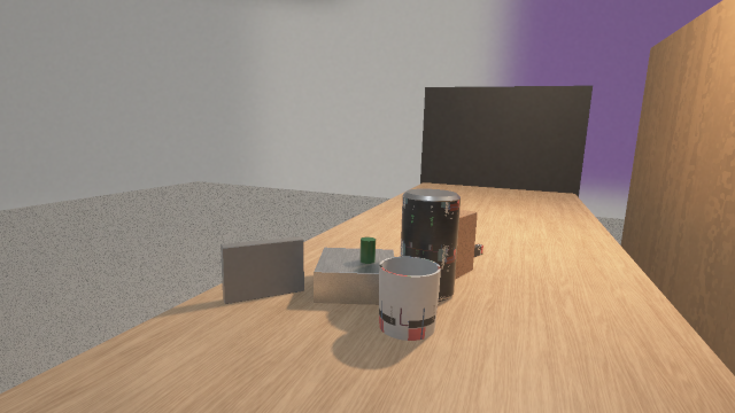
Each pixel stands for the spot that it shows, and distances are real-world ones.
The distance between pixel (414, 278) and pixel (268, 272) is 18.0cm.
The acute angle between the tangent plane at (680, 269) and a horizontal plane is 90 deg.
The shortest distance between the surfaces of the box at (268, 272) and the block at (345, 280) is 1.6cm.
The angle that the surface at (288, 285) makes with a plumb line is 0 deg.
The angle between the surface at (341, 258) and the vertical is 90 deg.
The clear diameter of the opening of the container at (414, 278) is 5.4cm.
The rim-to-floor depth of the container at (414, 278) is 5.9cm.
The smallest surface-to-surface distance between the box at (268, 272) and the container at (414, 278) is 11.1cm.
